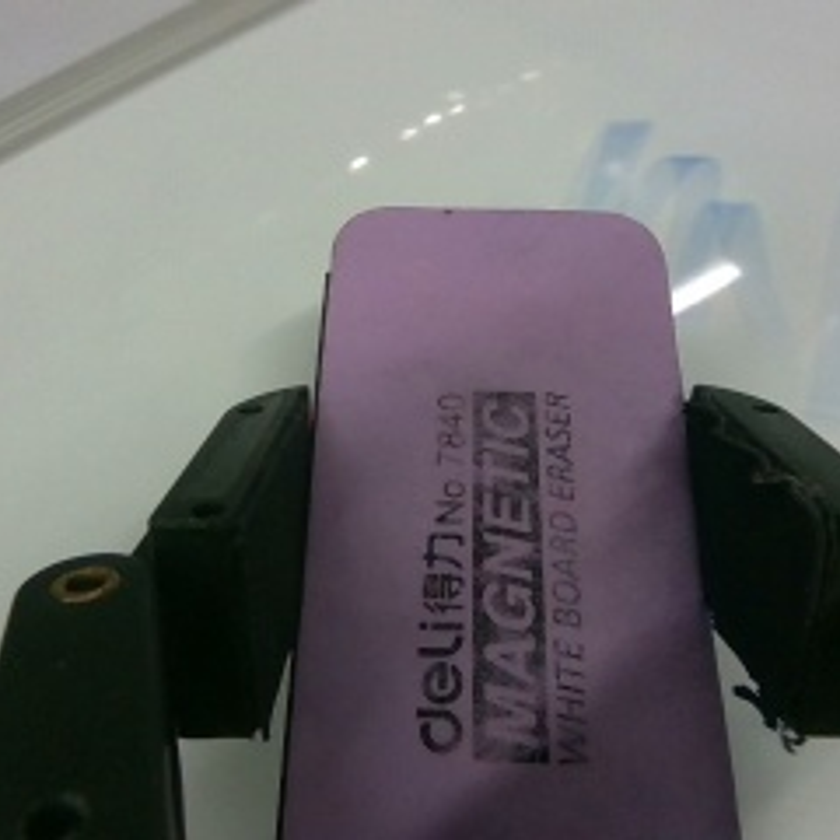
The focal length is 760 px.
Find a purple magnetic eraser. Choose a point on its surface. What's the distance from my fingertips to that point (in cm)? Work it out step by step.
Where the fingertips would meet: at (492, 471), depth ≈ 11.4 cm
Purple magnetic eraser: at (505, 694), depth ≈ 7.8 cm
Ahead = object depth - fingertip depth = 7.8 - 11.4 = -3.6 cm
Right of the fingertips ≈ -0.2 cm
Down from the fingertips ≈ 2.1 cm
Straight-line distance = √(ahead² + right² + down²) = √((-3.6)² + (-0.2)² + 2.1²) = 4.2 cm
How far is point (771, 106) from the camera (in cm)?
16.0
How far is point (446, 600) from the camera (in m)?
0.082
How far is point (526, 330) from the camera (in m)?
0.097
